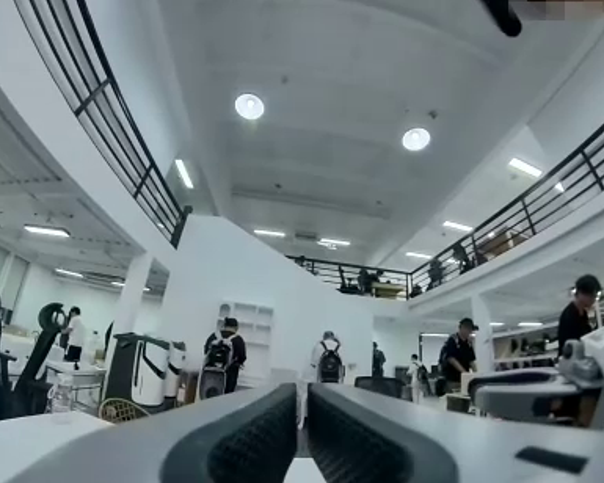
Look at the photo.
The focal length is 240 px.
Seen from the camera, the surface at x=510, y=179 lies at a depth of 482 cm.
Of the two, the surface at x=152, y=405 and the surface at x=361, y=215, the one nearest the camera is the surface at x=152, y=405.
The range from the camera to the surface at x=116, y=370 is 215 cm.
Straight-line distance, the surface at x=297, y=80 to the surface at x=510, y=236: 489 cm.
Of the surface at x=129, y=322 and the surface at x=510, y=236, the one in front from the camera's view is the surface at x=129, y=322.
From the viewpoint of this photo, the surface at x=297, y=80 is 426 cm away.
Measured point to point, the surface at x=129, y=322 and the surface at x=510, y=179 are 848 cm apart.
